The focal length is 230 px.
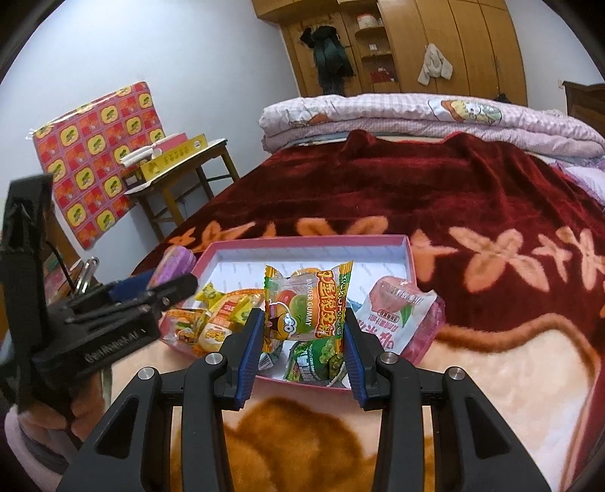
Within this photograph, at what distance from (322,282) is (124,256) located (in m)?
1.460

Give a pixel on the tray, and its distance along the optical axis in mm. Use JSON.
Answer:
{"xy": [314, 240], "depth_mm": 291}

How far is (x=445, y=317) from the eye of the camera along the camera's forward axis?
0.196 m

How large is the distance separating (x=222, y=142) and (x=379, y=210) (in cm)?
125.9

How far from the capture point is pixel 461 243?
0.269m

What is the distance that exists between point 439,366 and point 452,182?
1.309ft

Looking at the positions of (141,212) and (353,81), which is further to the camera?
(353,81)

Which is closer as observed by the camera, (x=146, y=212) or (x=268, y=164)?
(x=268, y=164)

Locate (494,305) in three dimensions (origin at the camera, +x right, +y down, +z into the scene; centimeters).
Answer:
(20.3, 5.4, 18.2)

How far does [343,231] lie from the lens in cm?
33.1

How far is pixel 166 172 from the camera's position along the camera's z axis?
0.973 meters

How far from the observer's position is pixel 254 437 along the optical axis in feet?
0.516

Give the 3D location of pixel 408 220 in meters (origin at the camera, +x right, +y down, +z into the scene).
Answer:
(0.157, -0.052, 0.323)

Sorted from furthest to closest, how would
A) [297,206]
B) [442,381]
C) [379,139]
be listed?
[379,139] > [297,206] > [442,381]

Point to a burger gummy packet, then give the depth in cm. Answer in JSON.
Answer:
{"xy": [308, 305], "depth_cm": 11.3}

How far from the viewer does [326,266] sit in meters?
0.287

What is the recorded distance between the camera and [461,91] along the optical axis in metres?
1.560

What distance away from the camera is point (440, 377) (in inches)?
2.62

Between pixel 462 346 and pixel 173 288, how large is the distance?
0.250 meters
